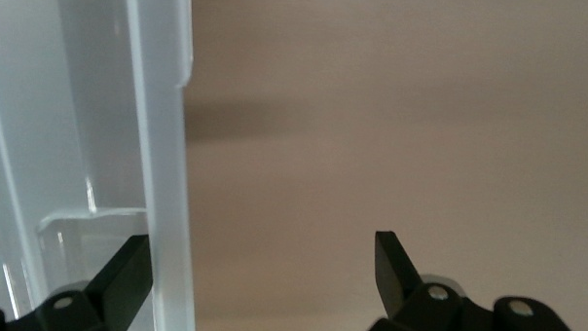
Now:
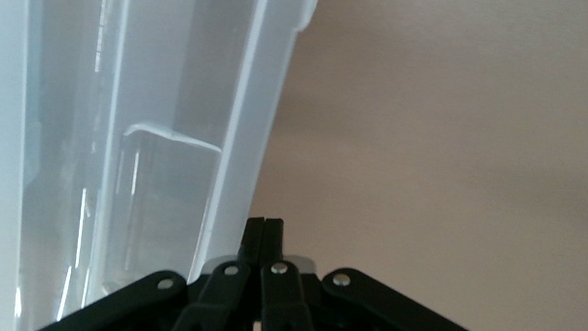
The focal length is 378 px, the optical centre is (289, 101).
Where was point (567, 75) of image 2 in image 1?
[489, 29]
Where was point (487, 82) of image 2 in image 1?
[428, 52]
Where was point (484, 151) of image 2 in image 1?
[440, 111]
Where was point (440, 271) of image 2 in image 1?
[430, 223]
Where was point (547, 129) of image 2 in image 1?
[485, 78]
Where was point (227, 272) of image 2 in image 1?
on the gripper
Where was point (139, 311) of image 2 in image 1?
on the gripper
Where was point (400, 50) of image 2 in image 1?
[348, 44]
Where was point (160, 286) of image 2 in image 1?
on the gripper
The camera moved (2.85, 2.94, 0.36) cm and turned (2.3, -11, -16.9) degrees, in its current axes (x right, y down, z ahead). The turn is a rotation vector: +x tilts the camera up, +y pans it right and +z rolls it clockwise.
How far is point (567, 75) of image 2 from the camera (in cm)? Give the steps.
Same point in image 1: (489, 29)
Lens distortion: small
Corrected for the turn = (489, 29) rotated by (-2.3, 11, 16.9) degrees = (604, 116)
Parallax in y = 116 − 75 = 41 px
Pixels from centre = 116 − 101 = 15 px
Depth = (focal length × move down − pixels from centre × move ahead) / parallax = (378 × 2.94 − 15 × 0.36) / 41 = (1111.32 − 5.4) / 41 = 1105.92 / 41 = 27.0 cm
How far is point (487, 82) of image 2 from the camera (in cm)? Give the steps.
Same point in image 1: (428, 52)
Lens distortion: small
Corrected for the turn = (428, 52) rotated by (-2.3, 11, 16.9) degrees = (524, 121)
Parallax in y = 121 − 82 = 39 px
Pixels from centre = 121 − 101 = 20 px
Depth = (focal length × move down − pixels from centre × move ahead) / parallax = (378 × 2.94 − 20 × 0.36) / 39 = (1111.32 − 7.2) / 39 = 1104.12 / 39 = 28.3 cm
